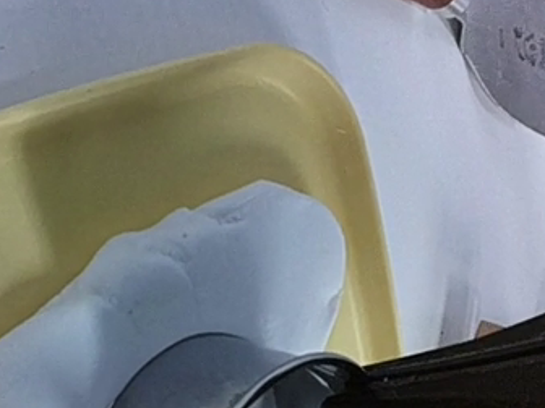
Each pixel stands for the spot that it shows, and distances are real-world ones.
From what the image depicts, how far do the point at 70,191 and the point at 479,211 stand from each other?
19.8 centimetres

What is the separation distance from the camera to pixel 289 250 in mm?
144

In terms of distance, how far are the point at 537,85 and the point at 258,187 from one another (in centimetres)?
18.8

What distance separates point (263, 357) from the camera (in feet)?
0.388

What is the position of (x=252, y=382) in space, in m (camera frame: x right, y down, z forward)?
(-0.003, 0.035, 0.104)

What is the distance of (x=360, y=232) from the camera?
17.7 cm

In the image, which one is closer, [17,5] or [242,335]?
[17,5]

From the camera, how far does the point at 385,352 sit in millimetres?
187

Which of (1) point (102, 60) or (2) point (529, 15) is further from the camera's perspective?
(2) point (529, 15)

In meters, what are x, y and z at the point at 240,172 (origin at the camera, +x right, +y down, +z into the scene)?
(-0.008, -0.008, 0.147)

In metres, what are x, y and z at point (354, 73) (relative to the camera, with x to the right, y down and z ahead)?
(0.029, -0.044, 0.185)

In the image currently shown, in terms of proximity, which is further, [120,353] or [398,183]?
[398,183]

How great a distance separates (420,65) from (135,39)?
13.0 cm

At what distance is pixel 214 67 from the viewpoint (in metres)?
0.140

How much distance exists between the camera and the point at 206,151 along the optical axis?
0.457 ft

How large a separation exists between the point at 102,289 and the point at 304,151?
0.258 ft

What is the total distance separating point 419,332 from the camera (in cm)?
21.5

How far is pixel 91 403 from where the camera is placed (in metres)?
0.104

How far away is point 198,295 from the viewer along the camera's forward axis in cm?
12.3

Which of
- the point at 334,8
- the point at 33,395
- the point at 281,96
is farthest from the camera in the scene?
the point at 334,8

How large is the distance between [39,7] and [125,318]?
2.81 inches

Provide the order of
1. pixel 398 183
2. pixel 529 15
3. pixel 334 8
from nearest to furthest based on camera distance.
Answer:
pixel 334 8 → pixel 398 183 → pixel 529 15

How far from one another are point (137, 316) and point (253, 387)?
0.030m
